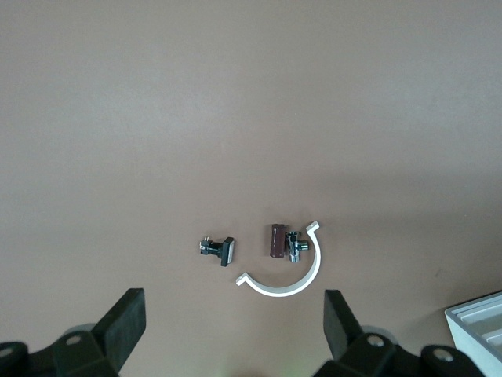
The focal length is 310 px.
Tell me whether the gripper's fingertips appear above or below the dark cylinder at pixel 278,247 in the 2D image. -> Below.
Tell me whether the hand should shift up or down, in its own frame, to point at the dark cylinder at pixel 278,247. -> Down.
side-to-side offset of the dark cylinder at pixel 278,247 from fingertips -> Right 0.056 meters.
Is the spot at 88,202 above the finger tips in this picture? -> Yes.
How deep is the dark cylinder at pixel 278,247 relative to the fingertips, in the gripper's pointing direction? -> 0.408 meters.
